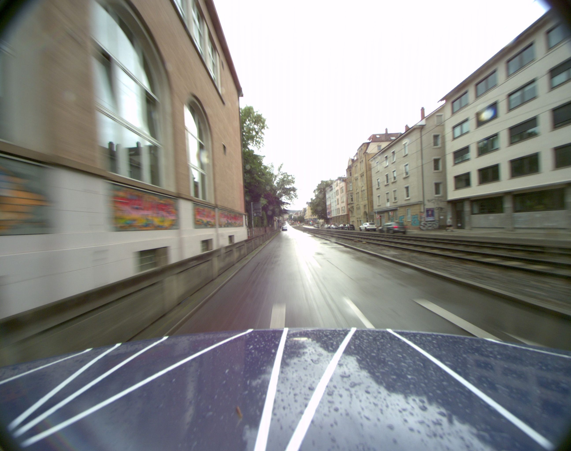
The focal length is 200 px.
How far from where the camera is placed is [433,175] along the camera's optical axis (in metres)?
28.1

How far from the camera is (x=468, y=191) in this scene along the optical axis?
22.7 m

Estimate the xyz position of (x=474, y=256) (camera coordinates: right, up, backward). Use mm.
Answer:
(7712, -1189, -8234)

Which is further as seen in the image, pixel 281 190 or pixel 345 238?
pixel 281 190

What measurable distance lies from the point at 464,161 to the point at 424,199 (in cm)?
630

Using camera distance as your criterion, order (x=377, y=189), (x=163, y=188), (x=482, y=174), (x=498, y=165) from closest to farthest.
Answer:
(x=163, y=188) < (x=498, y=165) < (x=482, y=174) < (x=377, y=189)

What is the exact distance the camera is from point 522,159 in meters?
19.1

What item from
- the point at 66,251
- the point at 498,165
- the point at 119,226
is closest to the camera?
the point at 66,251

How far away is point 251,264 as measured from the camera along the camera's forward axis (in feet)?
29.5

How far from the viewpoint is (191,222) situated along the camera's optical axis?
342 inches

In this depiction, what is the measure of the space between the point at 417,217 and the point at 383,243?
19.0m

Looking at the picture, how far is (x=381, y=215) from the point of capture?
1449 inches

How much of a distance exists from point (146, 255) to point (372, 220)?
37.1 meters

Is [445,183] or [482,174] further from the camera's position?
[445,183]

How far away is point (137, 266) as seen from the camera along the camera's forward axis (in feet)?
19.0

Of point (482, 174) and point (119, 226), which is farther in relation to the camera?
point (482, 174)

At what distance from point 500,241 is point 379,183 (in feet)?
110

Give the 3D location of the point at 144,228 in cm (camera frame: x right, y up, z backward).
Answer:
(-422, -1, -594)

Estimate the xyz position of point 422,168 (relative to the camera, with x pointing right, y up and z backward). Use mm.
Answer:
(18964, 8290, -28068)

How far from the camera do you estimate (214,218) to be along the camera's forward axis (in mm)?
11814

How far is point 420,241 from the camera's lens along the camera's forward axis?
13.9 metres

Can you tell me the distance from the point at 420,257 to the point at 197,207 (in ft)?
32.6

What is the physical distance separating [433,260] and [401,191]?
29.1m
